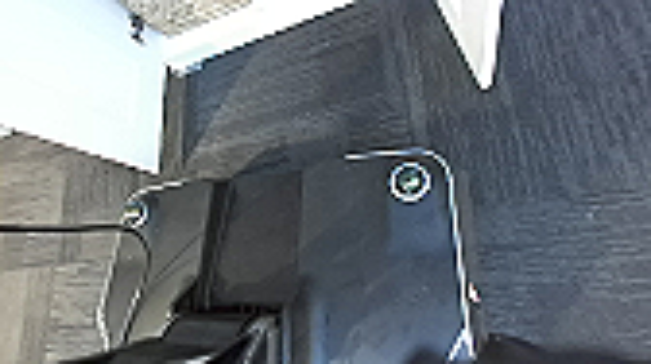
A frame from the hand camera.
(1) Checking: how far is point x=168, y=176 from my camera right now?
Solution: Looking through the camera, point x=168, y=176 is about 105.0 cm away.
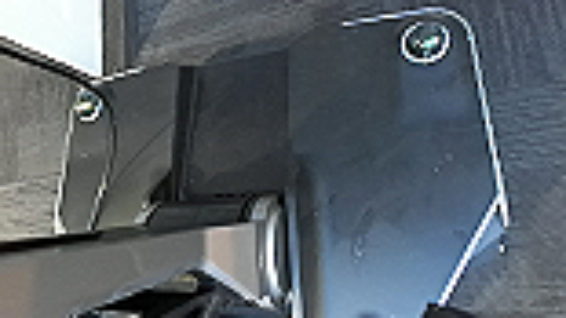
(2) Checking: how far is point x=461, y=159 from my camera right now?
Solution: Looking through the camera, point x=461, y=159 is about 37.3 cm away.
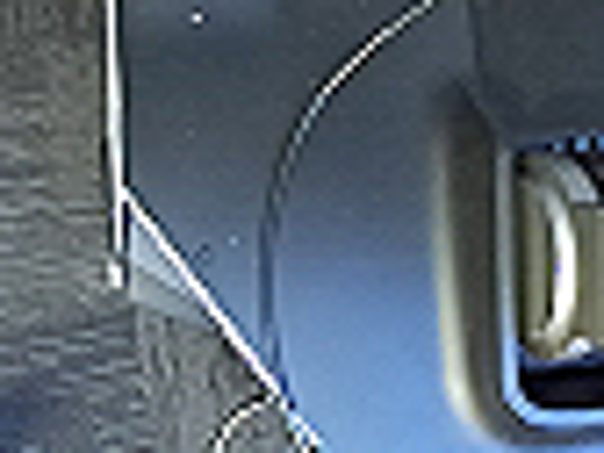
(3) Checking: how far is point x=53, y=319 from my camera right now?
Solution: Looking through the camera, point x=53, y=319 is about 67.9 cm away.
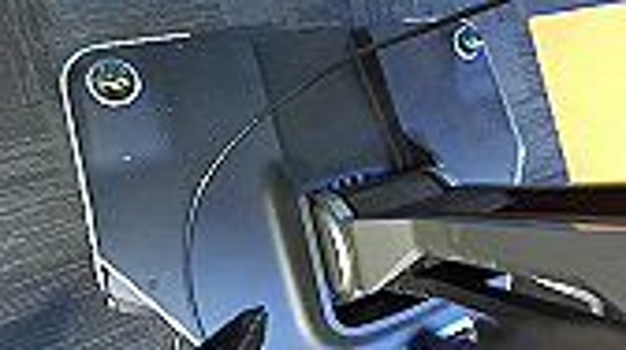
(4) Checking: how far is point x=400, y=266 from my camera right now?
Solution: Looking through the camera, point x=400, y=266 is about 28.5 cm away.
